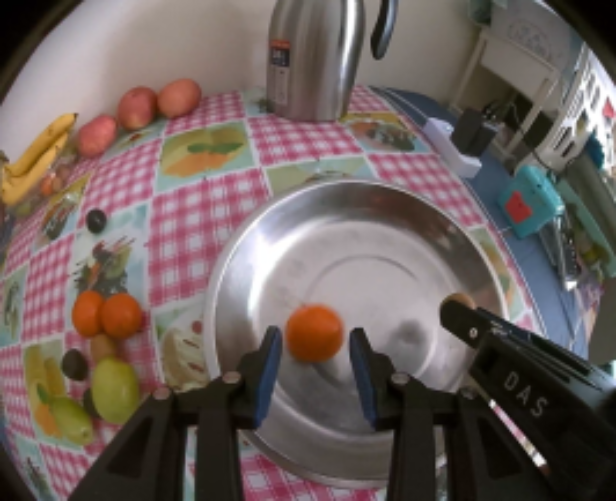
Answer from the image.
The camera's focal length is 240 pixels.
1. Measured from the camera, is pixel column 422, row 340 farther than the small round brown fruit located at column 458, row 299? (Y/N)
Y
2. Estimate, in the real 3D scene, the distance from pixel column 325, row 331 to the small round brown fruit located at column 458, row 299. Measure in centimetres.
9.2
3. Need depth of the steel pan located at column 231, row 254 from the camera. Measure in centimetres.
14.9
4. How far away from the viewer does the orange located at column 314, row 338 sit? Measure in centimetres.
13.4
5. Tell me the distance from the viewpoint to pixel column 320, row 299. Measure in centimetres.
17.6
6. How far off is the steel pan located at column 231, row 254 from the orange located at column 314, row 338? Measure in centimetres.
7.5
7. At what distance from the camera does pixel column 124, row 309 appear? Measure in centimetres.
12.9
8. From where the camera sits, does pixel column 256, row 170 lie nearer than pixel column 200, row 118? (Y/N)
Y
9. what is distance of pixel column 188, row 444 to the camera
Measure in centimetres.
11.8
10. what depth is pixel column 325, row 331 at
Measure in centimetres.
13.5
